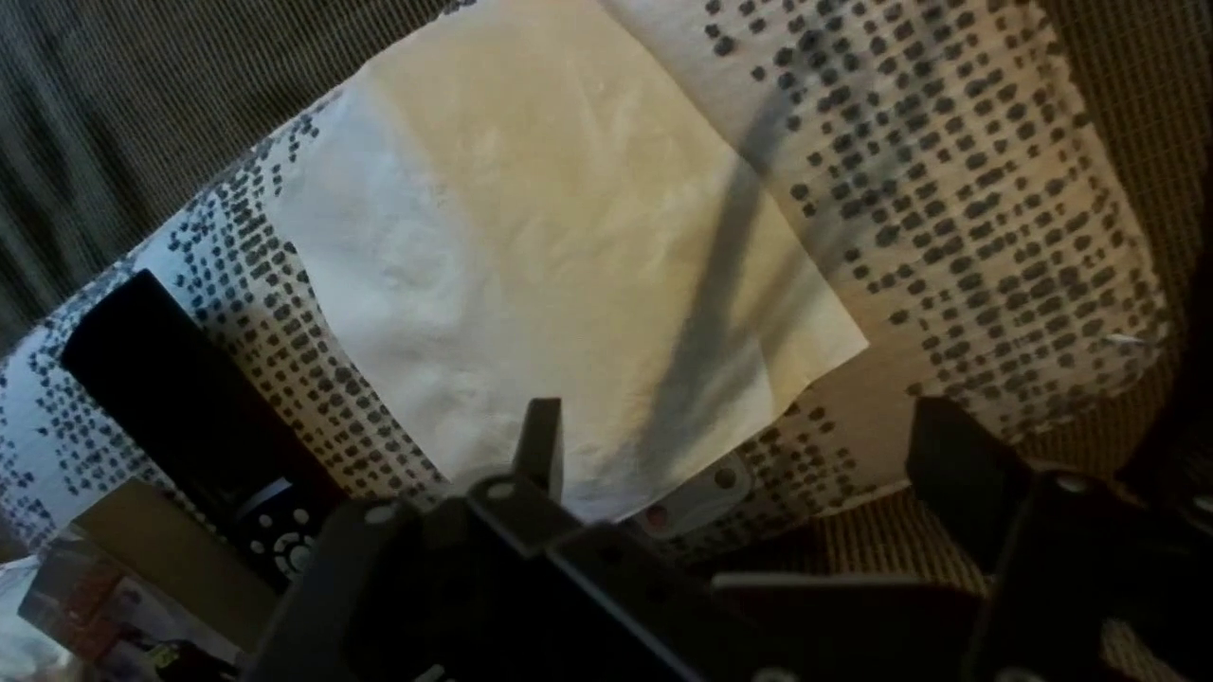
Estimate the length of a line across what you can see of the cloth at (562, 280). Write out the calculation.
True span ≈ 18.5 cm
Opposite edges: (394, 47), (700, 470)
Span in pixels = √((700 − 394)² + (470 − 47)²) = 522 px
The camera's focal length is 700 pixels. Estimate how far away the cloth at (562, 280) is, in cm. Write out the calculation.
Distance from the camera = focal length × true span ÷ span in pixels = 700 × 18.5 ÷ 522 = 24.8 cm
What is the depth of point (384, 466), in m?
0.28
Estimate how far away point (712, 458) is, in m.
0.23
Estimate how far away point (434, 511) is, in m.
0.12
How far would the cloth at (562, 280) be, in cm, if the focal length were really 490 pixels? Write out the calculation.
Distance from the camera = focal length × true span ÷ span in pixels = 490 × 18.5 ÷ 522 = 17.4 cm
